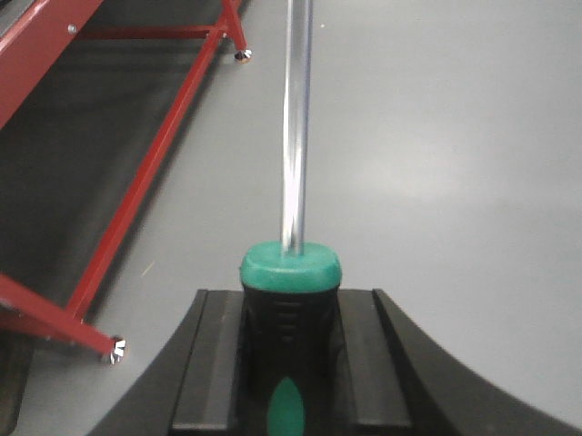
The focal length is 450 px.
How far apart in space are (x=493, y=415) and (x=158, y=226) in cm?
156.7

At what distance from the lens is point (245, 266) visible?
10.8cm

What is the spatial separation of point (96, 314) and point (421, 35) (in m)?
1.67

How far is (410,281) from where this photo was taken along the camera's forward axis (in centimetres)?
126.5

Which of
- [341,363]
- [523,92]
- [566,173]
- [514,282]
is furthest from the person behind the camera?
[523,92]

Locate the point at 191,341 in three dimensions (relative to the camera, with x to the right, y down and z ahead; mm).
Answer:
(-21, 30, 99)

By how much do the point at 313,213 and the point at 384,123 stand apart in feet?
1.56

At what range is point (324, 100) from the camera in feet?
5.91

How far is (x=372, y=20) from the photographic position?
6.817ft

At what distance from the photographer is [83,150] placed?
188.6 centimetres

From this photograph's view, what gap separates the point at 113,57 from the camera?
7.367 feet

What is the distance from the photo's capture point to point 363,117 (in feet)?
5.58

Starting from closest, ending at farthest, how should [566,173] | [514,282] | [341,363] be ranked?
[341,363], [514,282], [566,173]

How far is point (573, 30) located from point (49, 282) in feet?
7.13

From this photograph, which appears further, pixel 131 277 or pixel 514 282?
pixel 131 277

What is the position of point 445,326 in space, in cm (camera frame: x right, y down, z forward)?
(40.1, 31.7, 116.9)

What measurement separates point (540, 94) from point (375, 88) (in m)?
0.58

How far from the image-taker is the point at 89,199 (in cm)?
171.4

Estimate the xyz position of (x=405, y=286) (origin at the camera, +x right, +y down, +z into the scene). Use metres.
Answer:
(0.321, 0.230, 1.256)

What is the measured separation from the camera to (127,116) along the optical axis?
1964 millimetres

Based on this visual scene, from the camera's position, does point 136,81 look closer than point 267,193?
No

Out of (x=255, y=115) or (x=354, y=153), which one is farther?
(x=255, y=115)

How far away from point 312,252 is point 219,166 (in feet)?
5.25
